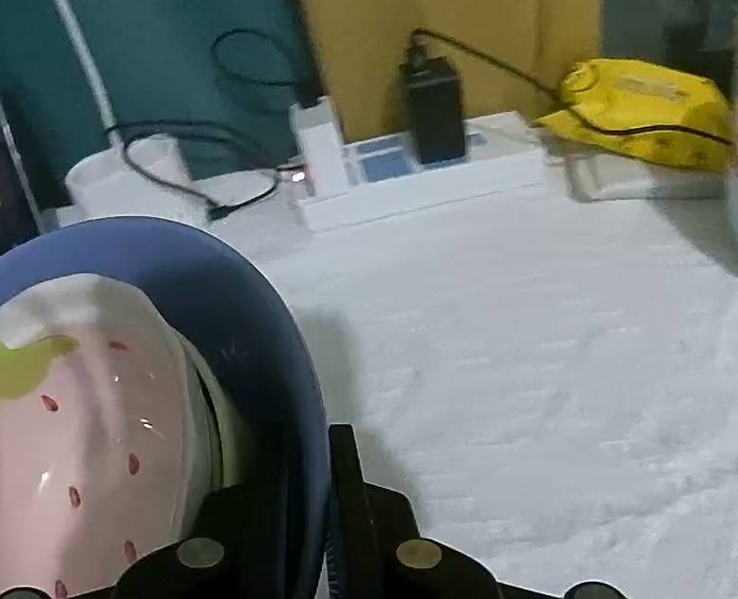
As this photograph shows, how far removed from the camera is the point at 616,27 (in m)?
0.55

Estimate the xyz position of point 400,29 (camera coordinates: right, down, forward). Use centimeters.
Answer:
(2.6, -19.1, 38.1)

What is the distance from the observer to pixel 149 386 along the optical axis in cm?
14.4

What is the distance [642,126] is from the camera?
0.35 meters

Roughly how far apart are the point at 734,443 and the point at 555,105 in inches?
11.90

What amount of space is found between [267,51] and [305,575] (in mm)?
413

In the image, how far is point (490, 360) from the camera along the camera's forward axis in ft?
1.01

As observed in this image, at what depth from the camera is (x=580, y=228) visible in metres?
0.37

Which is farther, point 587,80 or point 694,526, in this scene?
point 587,80

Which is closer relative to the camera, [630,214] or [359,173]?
[630,214]

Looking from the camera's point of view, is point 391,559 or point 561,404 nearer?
point 391,559

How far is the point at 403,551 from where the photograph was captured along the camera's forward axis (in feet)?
0.27

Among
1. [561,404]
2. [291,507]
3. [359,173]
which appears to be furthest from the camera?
[359,173]

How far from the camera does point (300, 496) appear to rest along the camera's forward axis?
10.1 centimetres

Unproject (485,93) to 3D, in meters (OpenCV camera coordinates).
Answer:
(0.094, -0.160, 0.430)

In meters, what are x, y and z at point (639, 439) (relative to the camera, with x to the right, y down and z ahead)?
(0.134, 0.068, 0.256)

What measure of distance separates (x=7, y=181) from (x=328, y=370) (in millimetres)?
299

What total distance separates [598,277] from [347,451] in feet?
0.90

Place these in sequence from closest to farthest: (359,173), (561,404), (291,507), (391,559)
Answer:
(391,559), (291,507), (561,404), (359,173)

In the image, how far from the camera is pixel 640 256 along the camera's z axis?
0.34 m

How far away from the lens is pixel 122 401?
0.500ft

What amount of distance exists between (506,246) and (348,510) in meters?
0.30

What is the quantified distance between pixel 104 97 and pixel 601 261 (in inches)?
14.10
